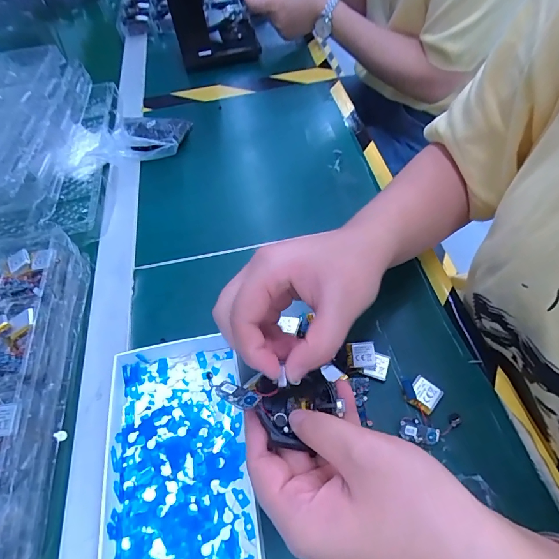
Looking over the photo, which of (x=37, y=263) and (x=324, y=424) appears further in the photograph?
(x=37, y=263)

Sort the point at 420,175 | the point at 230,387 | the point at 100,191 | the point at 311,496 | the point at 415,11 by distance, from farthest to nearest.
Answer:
the point at 415,11 > the point at 100,191 > the point at 420,175 > the point at 230,387 > the point at 311,496

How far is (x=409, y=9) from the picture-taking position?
52.8 centimetres

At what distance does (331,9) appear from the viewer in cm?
54.5

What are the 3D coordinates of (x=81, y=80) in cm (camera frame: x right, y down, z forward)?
(-29.3, -29.5, 52.6)

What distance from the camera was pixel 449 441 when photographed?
260 millimetres

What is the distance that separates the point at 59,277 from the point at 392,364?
30.5 centimetres

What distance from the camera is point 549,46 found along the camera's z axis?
209 millimetres

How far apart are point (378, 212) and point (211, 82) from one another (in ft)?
1.430

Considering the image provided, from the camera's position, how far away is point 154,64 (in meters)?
0.607

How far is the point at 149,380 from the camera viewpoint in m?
0.293

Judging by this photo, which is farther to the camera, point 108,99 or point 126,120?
point 108,99

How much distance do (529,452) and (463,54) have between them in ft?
1.684

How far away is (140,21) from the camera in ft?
2.157

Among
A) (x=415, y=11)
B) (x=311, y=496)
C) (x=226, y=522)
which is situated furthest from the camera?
(x=415, y=11)

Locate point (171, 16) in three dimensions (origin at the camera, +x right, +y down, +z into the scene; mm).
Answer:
(-196, -480, 649)

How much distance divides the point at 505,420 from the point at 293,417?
176 millimetres

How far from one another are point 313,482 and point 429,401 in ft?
0.443

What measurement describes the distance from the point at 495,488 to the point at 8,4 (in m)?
1.177

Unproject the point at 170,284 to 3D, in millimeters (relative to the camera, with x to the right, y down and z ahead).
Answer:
(-112, 6, 363)

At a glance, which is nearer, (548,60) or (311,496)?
(311,496)

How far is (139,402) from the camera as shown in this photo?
28.4 cm

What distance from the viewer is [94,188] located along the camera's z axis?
1.396 feet
